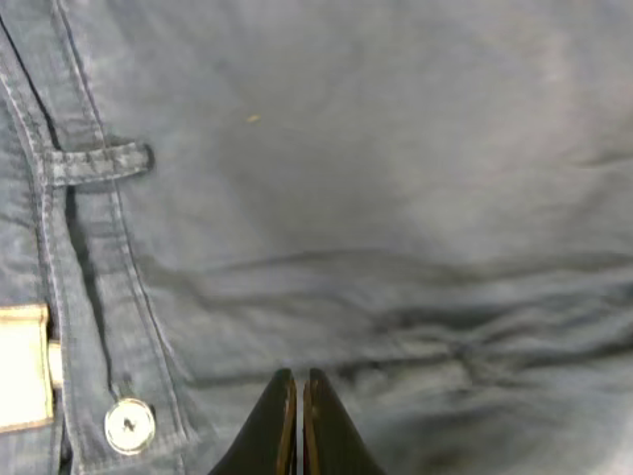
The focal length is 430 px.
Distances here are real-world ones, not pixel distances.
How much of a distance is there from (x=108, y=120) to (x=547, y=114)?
245 mm

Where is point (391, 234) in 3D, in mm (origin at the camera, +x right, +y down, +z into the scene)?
(37, -2, 217)

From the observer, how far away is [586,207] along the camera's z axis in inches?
11.04

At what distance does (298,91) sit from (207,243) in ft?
0.26

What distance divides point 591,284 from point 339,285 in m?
0.18

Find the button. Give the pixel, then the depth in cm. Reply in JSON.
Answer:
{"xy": [128, 422], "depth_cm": 16.2}

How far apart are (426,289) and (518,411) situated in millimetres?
94

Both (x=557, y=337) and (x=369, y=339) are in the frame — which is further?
(x=557, y=337)

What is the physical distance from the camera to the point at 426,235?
0.23 m

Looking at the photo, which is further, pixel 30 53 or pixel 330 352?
pixel 330 352

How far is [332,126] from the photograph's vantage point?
203 millimetres

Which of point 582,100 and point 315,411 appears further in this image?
point 582,100

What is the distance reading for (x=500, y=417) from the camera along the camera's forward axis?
0.789ft

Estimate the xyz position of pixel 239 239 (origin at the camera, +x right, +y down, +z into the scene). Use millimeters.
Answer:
(-34, 1, 186)

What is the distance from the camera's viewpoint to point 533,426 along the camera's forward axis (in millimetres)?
248

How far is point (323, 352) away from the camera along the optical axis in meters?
0.20

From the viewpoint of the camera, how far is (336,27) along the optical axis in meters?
0.20

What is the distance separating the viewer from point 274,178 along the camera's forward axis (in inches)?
7.55
